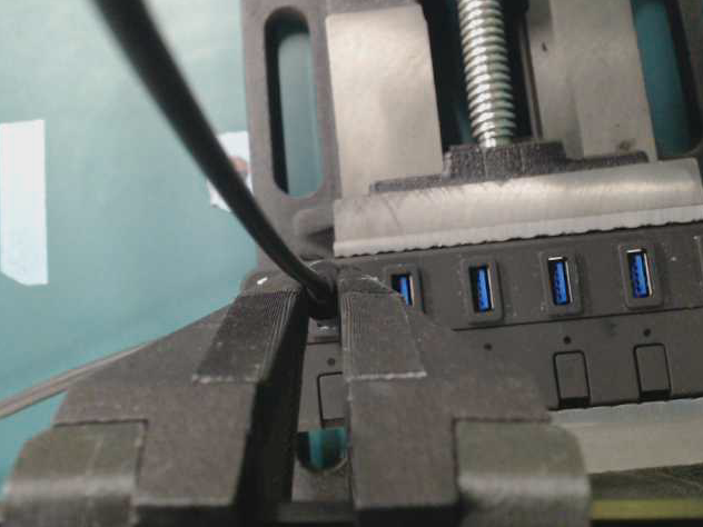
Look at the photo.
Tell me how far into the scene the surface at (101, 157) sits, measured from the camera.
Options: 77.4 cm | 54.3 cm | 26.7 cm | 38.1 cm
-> 26.7 cm
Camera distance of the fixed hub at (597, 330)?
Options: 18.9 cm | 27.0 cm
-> 18.9 cm
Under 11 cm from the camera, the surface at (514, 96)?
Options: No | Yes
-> No
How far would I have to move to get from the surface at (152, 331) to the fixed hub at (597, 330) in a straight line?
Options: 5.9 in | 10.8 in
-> 5.9 in
